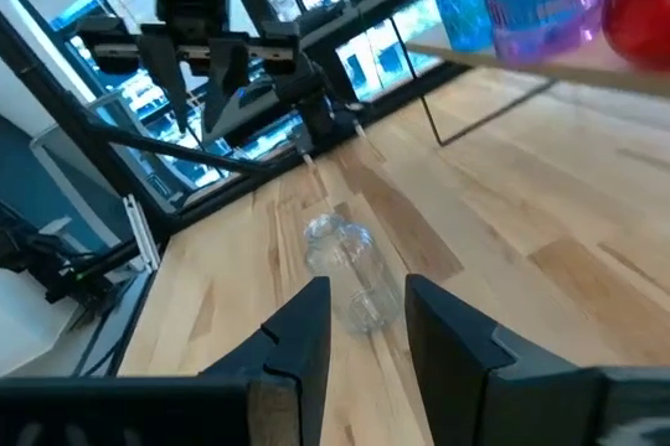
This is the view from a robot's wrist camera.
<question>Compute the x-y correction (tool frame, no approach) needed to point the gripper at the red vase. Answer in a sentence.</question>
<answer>For a straight-on approach to the red vase, shift the end effector 0.133 m to the right and 0.074 m up.</answer>
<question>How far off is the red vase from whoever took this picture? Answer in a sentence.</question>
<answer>Along the camera's viewing axis, the red vase is 0.173 m out.</answer>
